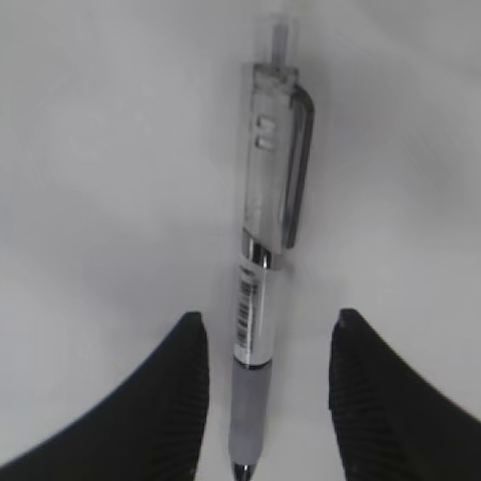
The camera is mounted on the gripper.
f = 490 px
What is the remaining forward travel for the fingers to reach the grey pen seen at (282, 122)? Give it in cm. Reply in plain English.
The forward offset of the grey pen seen at (282, 122) from the gripper's fingertips along the gripper's pointing direction is 1.7 centimeters.
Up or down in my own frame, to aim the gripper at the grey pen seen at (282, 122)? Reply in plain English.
In the gripper frame, pointing straight at the grey pen seen at (282, 122) requires the gripper to move up.
